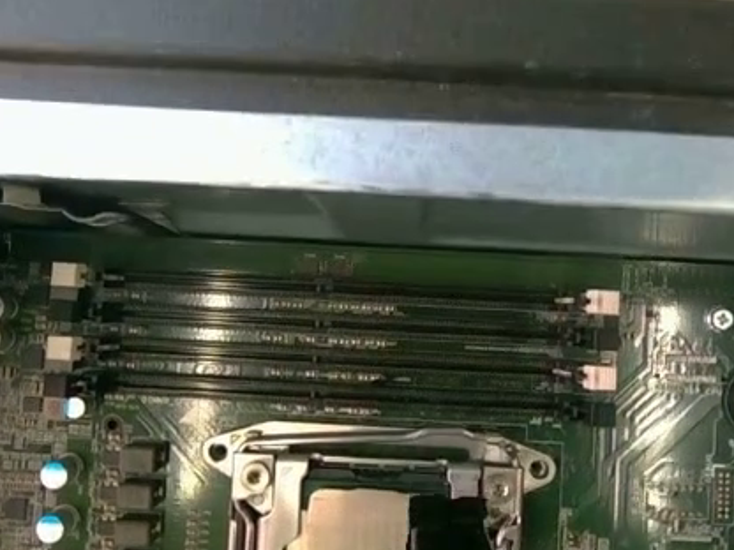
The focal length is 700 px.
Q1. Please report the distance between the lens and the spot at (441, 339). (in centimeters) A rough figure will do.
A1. Roughly 20cm from the viewpoint.

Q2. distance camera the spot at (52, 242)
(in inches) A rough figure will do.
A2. I'd say 8in.

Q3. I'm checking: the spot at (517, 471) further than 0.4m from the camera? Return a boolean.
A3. false

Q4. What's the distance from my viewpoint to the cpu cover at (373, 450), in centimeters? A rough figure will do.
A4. Close to 20cm.

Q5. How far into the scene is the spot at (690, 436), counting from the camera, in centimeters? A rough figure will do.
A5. Its depth is about 20cm.

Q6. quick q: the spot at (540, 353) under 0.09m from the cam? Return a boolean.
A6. false

